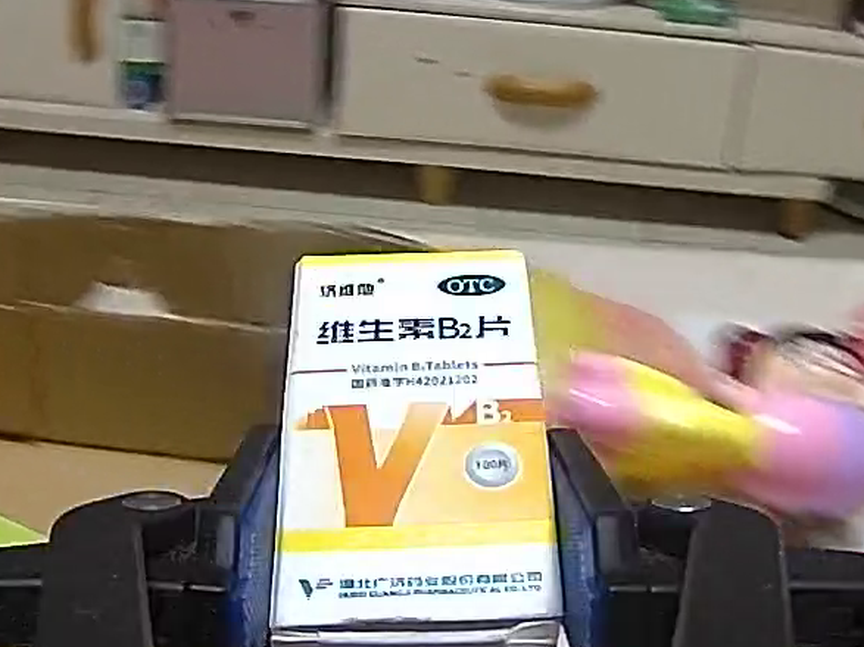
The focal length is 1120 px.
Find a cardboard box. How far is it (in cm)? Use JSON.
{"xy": [414, 568], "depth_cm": 12.0}
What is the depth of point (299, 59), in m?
1.324
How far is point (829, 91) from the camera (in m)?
1.310
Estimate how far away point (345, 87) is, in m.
1.351
